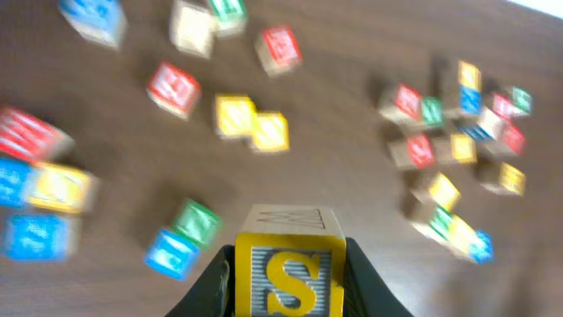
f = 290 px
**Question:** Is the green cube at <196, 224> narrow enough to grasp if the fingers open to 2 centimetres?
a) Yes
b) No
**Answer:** b

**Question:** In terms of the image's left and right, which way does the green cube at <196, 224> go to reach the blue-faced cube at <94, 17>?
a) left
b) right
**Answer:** a

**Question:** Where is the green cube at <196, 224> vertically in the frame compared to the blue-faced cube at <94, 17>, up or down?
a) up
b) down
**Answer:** b

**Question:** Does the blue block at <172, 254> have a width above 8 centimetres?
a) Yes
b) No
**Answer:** b

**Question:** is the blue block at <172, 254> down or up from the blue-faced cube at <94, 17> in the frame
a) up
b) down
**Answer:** b

